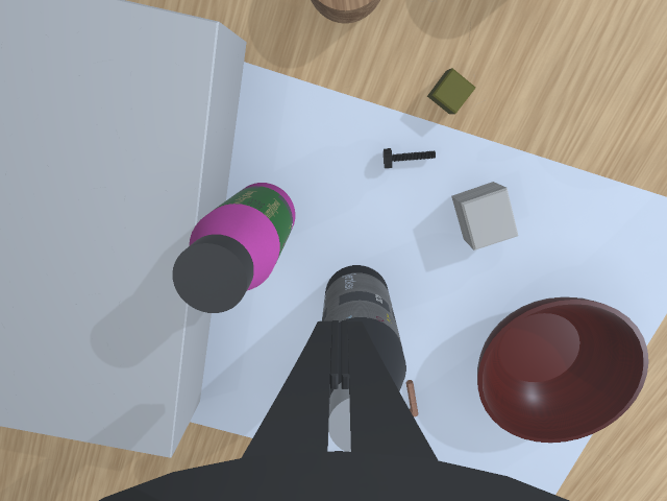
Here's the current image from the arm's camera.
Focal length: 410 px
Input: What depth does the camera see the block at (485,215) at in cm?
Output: 24.5
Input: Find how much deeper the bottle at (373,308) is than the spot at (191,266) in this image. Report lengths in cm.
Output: 5.8
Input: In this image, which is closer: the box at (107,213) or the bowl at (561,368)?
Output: box
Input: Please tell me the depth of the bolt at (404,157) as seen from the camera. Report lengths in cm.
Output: 25.3
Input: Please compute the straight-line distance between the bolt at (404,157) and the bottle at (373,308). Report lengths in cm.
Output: 9.6
